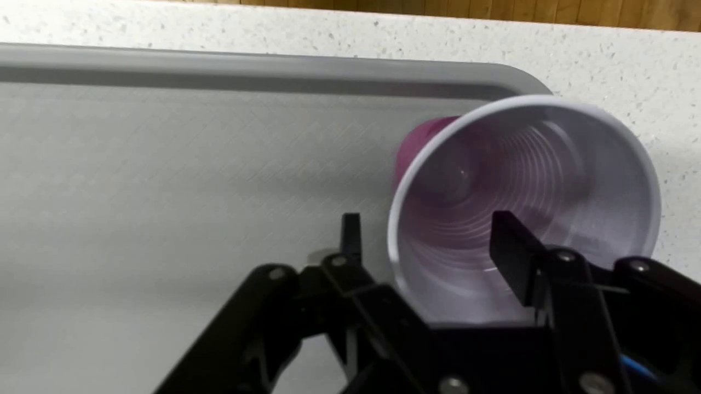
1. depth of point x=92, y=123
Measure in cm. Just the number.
23.1
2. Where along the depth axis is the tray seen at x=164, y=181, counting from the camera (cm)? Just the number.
24.3
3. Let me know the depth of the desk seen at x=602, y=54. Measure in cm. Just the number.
24.2
